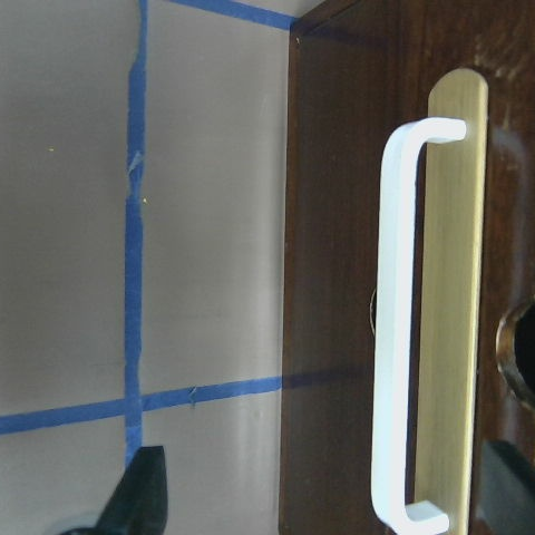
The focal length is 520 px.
Which way should you move, and how far in each direction, so you point directly at the small white handle? Reply in plain English.
=> About 4.3cm to the right and 5.0cm down.
Is the small white handle beyond where the jaws end up after a 2.5cm advance along their pointing direction?
=> Yes
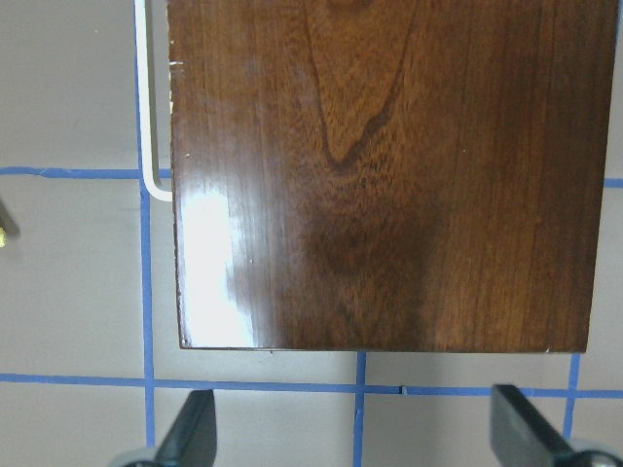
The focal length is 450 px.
Which way should you move, and how far in each direction, so you point directly at the small white handle near x=143, y=57? Reply in plain English.
=> About 13.3cm to the left and 16.3cm up.
Is the small white handle near x=143, y=57 beyond where the jaws end up after a 40cm advance along their pointing direction?
=> No
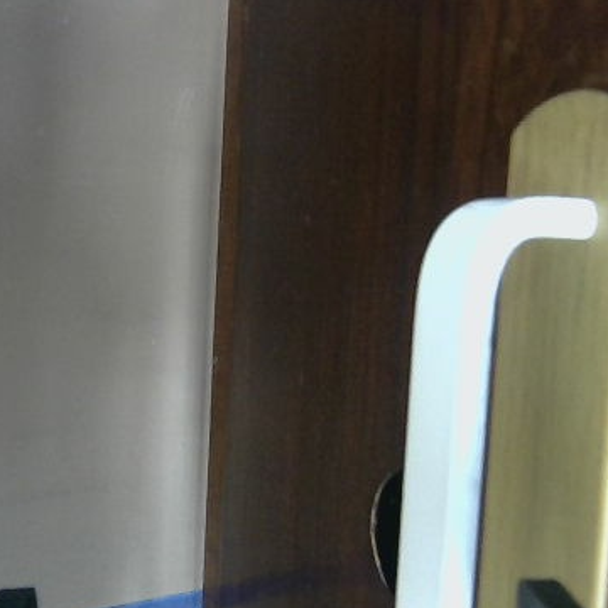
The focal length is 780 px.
Which way should you move, and how far in each direction, so you point directly at the small white handle? Reply in plain English.
=> About 3.3cm to the right and 7.2cm up.
